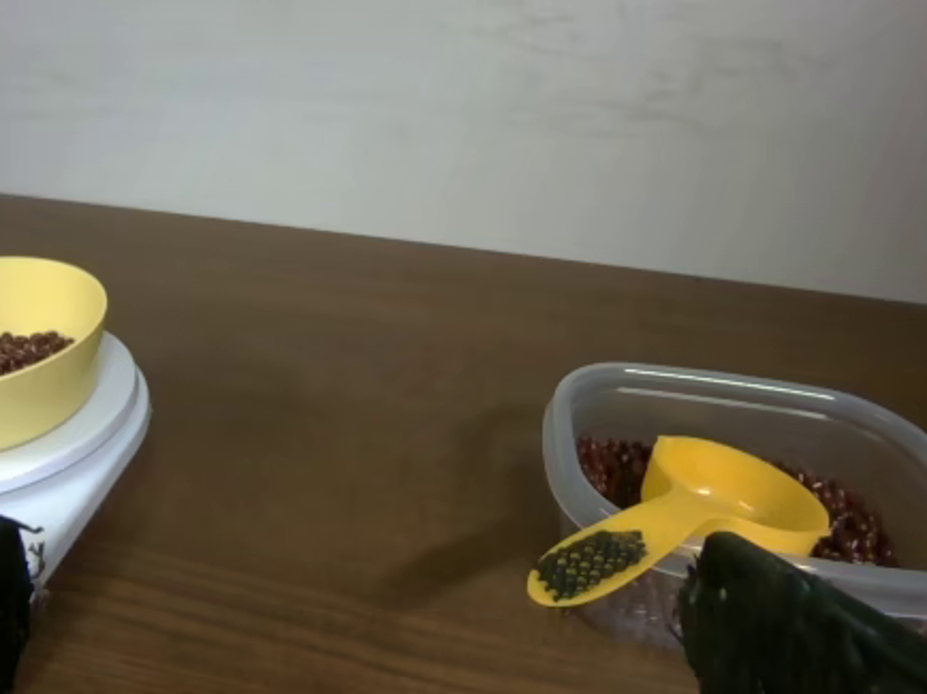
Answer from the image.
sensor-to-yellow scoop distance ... 267 mm
